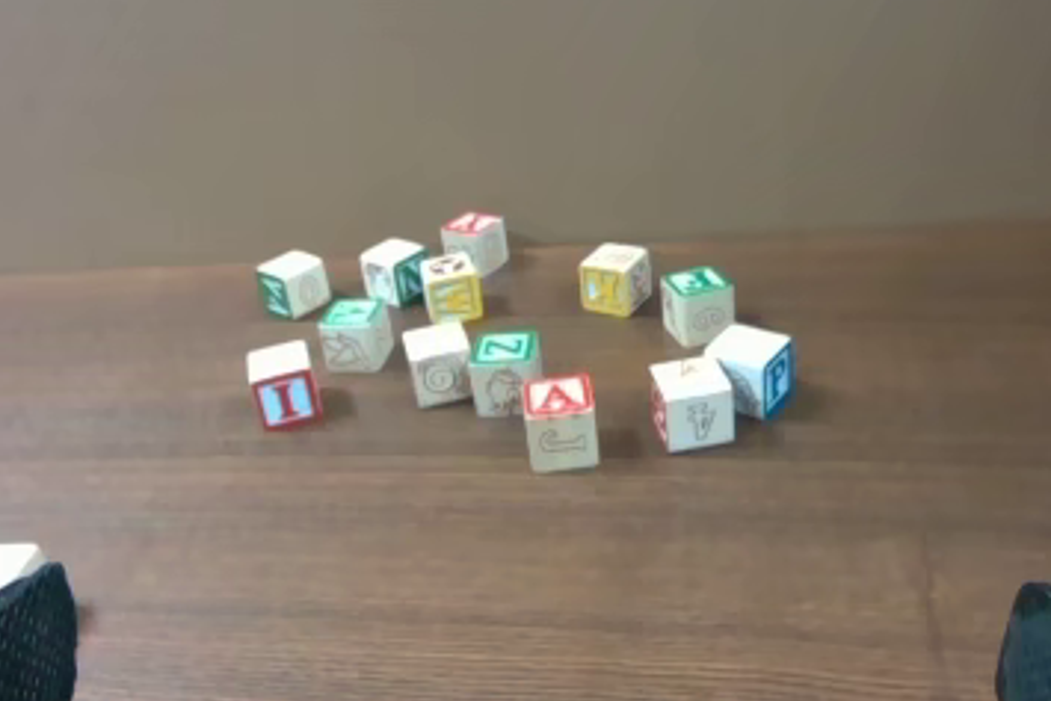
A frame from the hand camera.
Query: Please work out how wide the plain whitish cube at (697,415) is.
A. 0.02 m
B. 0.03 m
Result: B. 0.03 m
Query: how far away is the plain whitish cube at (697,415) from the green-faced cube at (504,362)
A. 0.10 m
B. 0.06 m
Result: A. 0.10 m
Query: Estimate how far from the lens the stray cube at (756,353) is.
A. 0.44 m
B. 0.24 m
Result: A. 0.44 m
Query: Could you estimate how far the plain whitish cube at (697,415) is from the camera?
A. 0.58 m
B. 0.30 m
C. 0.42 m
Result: C. 0.42 m
